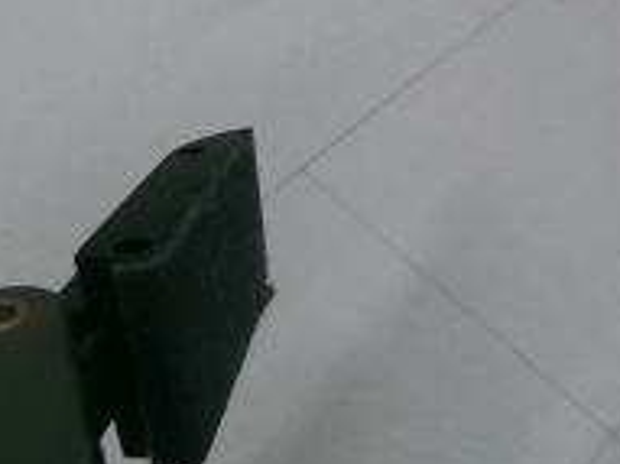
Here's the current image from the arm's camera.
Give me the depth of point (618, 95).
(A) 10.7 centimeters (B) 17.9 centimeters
B
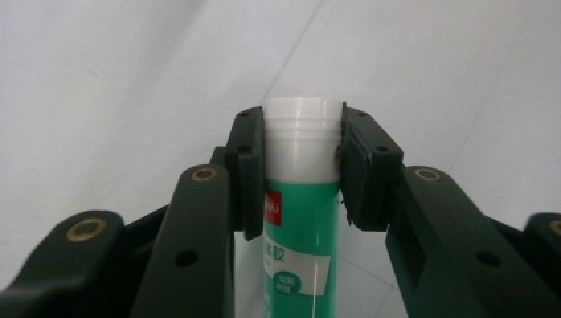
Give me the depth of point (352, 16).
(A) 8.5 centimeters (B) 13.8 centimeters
B
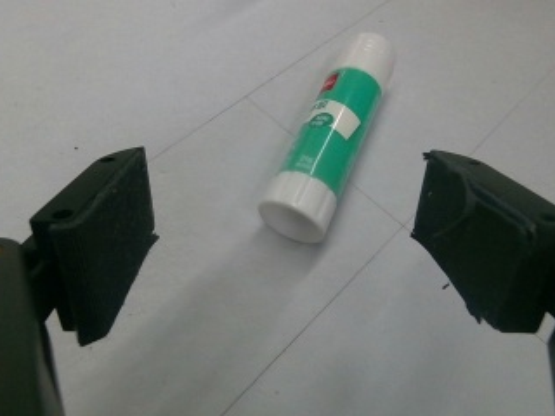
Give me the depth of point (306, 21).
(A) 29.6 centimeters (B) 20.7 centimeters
B
